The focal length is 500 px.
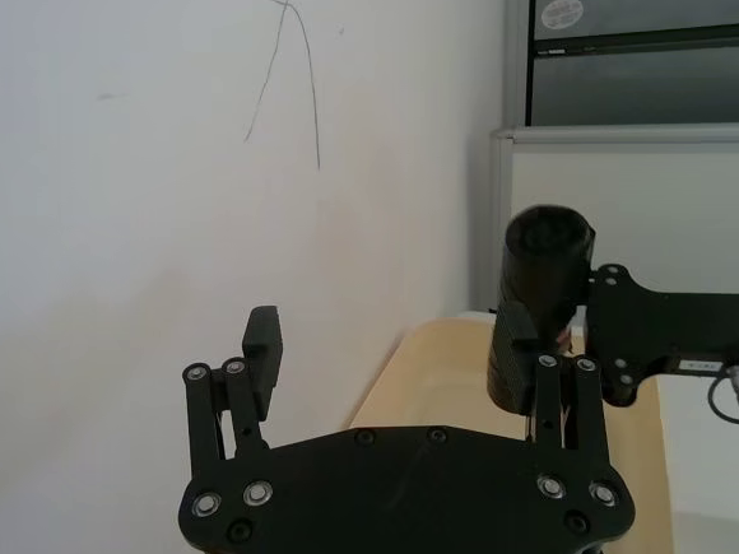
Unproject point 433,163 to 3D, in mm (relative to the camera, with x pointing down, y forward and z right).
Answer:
(-158, 697, 89)

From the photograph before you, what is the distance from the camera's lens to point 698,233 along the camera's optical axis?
0.903 metres

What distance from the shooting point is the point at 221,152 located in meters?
0.291

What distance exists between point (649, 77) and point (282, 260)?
1.207 metres

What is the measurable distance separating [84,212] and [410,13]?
1.537ft

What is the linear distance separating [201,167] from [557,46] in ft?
4.054

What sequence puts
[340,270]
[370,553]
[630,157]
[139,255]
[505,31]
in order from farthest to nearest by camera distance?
[505,31] → [630,157] → [340,270] → [139,255] → [370,553]

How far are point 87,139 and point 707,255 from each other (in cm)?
102.1

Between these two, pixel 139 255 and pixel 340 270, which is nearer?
pixel 139 255

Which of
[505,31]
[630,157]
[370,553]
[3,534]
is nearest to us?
[370,553]

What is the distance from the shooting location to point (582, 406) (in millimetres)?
146

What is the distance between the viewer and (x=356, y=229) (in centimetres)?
48.9

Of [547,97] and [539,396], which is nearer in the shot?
[539,396]

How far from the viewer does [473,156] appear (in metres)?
0.939

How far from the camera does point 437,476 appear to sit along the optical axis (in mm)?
118

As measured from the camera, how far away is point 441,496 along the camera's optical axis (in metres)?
0.113

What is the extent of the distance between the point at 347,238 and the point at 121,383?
269 millimetres

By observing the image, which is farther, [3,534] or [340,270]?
[340,270]

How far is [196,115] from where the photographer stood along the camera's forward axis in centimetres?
26.9

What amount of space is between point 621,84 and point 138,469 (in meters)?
1.347

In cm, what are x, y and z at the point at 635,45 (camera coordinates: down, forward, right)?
(-55.6, 118.6, 63.6)

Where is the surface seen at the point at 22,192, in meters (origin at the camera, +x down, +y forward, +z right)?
(-0.031, 0.186, -0.129)

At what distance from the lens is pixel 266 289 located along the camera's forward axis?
35.2cm
